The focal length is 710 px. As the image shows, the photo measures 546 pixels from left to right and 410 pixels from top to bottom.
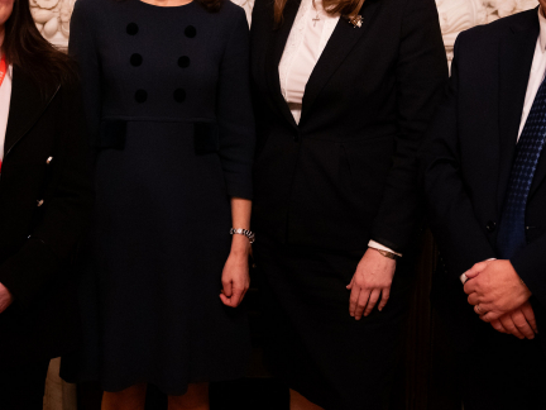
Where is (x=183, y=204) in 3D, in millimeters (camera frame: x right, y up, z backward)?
(-233, 3, -1842)

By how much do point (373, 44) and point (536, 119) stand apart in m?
0.44

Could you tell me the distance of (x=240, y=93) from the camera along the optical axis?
6.14 ft

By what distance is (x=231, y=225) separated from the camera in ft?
6.28

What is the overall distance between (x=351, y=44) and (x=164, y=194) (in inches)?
24.0

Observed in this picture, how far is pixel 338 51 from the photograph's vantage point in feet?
5.76

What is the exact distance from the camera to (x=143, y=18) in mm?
1814

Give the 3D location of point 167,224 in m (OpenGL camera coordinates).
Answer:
(-0.28, -0.05, -1.84)

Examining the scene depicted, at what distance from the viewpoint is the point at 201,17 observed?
6.03 feet

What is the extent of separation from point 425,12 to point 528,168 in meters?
0.50

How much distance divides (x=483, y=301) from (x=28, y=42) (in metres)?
1.24

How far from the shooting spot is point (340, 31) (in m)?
1.77

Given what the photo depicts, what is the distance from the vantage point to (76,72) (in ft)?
5.83

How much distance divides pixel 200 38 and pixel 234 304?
2.34 ft

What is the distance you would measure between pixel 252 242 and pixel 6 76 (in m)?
0.77

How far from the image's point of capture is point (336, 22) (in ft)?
5.89

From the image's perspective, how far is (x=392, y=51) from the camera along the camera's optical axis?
1.75m

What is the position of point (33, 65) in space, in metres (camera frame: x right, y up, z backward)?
(-0.59, 0.34, -1.71)
